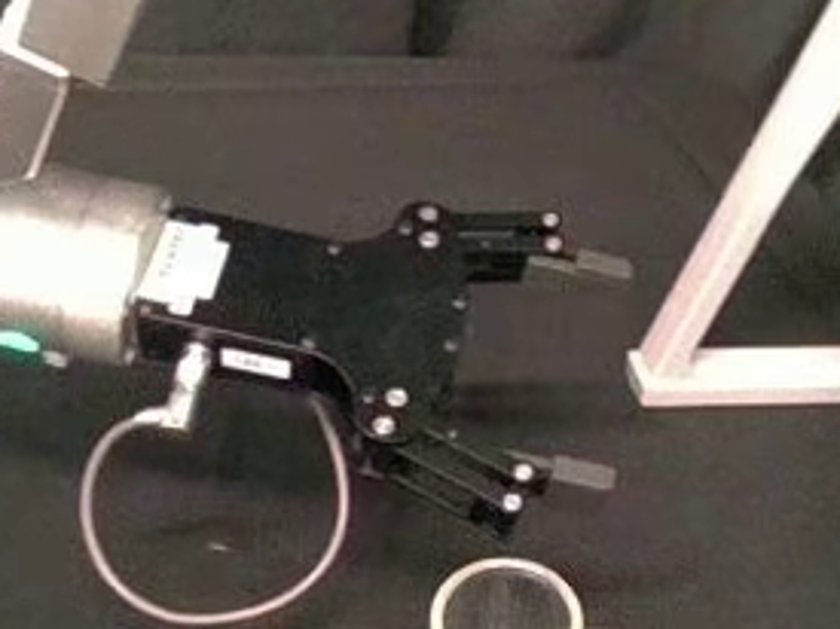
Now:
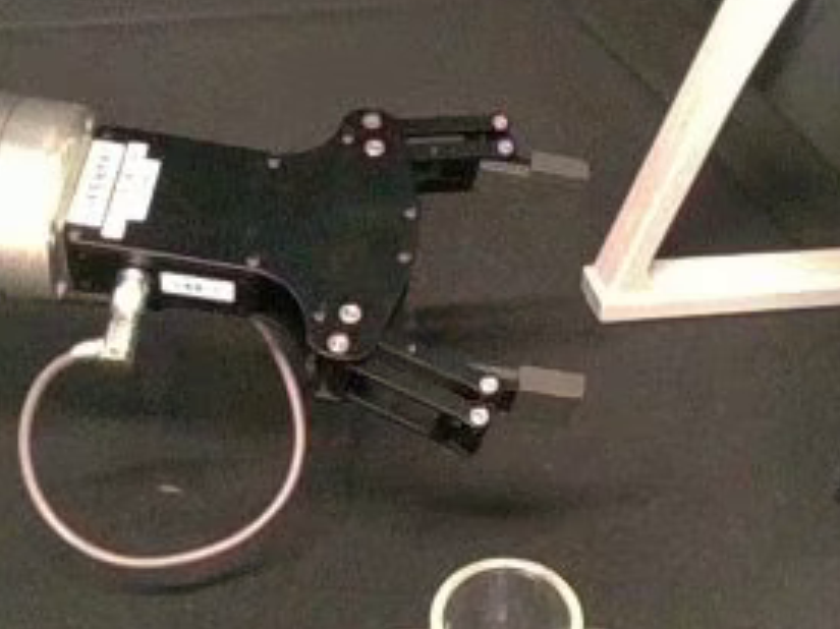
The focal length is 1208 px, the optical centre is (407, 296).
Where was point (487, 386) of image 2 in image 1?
[521, 473]
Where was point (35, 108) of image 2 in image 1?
[116, 189]
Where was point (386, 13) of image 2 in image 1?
[453, 92]
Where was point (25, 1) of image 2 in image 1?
hidden
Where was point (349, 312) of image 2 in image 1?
[396, 396]
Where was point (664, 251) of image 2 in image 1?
[707, 341]
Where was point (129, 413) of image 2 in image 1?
[185, 472]
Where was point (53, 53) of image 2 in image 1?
[134, 118]
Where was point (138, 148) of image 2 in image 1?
[209, 230]
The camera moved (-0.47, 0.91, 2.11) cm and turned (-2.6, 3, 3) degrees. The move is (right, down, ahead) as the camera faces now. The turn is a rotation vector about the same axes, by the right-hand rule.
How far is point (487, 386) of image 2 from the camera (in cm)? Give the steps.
Same point in image 1: (521, 473)
Lens distortion: small
Without the rotation = (521, 473) rotated by (2.6, -3, -3) degrees = (465, 412)
Shift in y = 412 - 386 = 26 px
Pixels from centre = 412 - 296 = 116 px
Depth = (focal length * move down - pixels from centre * move ahead) / shift = (1208 * 0.91 - 116 * 2.11) / 26 = (1099.28 - 244.76) / 26 = 854.52 / 26 = 32.9 cm
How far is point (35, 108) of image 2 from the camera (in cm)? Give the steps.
Same point in image 1: (116, 189)
Lens distortion: small
Without the rotation = (116, 189) rotated by (2.6, -3, -3) degrees = (40, 149)
Shift in y = 149 - 108 = 41 px
Pixels from centre = 149 - 296 = -147 px
Depth = (focal length * move down - pixels from centre * move ahead) / shift = (1208 * 0.91 - (-147) * 2.11) / 41 = (1099.28 - (-310.17)) / 41 = 1409.45 / 41 = 34.4 cm
